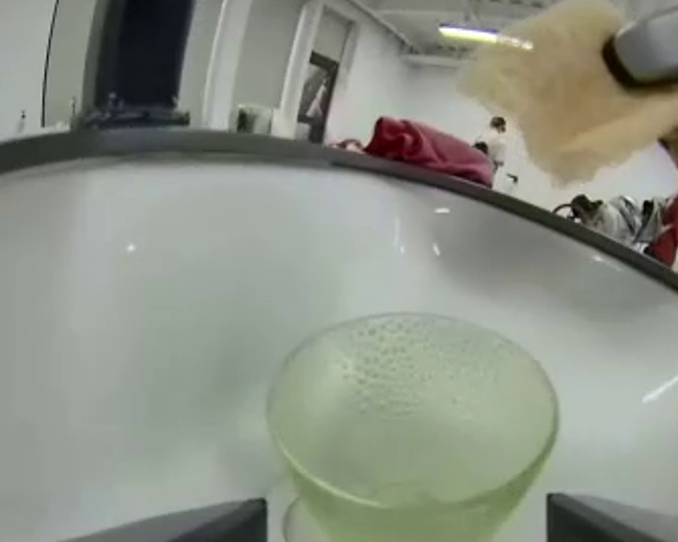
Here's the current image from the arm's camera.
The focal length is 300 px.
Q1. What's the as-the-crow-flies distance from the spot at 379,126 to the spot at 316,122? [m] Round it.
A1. Approx. 4.70 metres.

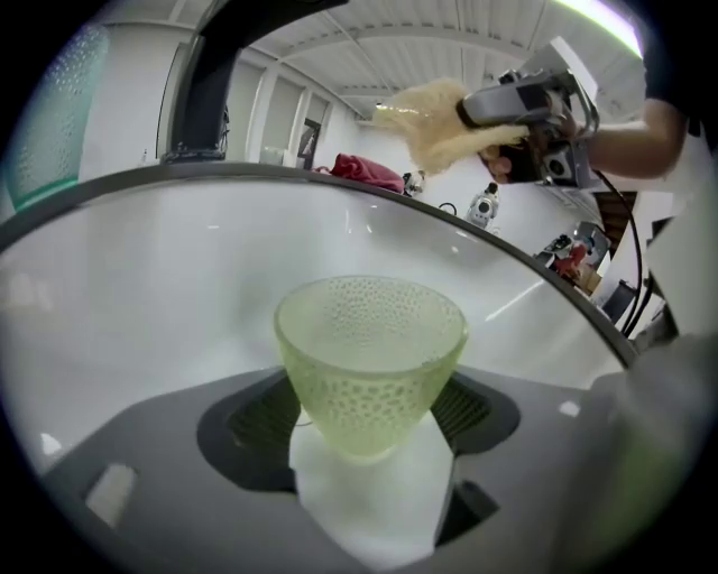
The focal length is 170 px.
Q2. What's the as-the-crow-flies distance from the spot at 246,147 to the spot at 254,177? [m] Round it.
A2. Approx. 3.71 metres.

